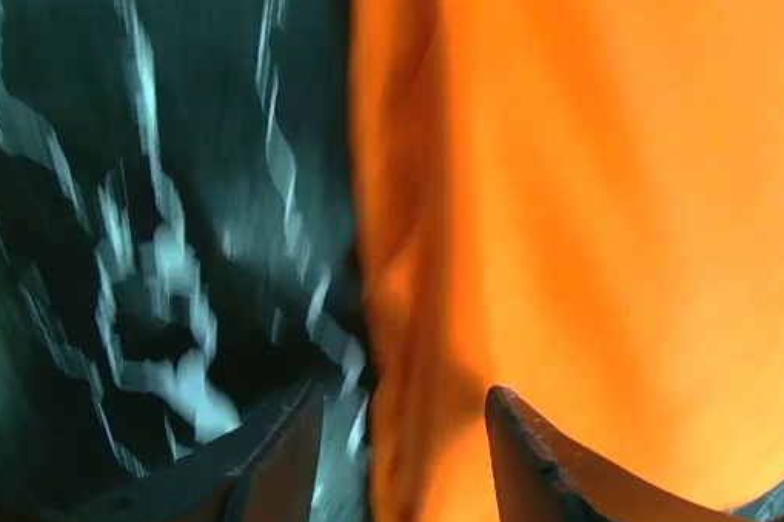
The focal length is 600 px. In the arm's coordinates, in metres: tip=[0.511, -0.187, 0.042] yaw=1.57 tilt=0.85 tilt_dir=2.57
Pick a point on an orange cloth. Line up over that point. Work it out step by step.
Orange cloth: at (627, 151)
Spot straight below the gripper: (376, 385)
Gap right in the picture: about 0.067 m
Gap up in the picture: about 0.063 m
Picture right, in the arm's axes = (cos(yaw), sin(yaw)) = (cos(1.57), sin(1.57)) = (0.001, 1.000)
Picture up, in the arm's axes = (-sin(yaw), cos(yaw)) = (-1.000, 0.001)
Move = gap right * picture right + gap up * picture up = 0.067 * (0.001, 1.000) + 0.063 * (-1.000, 0.001) = (-0.063, 0.067) m
Target = tip + move = (0.511, -0.187) + (-0.063, 0.067) = (0.448, -0.120) m
Length of the move = sqrt((-0.063)^2 + 0.067^2) = 0.092 m
Lined up before moving (within 0.02 m)? 0.092 >= 0.02, so no
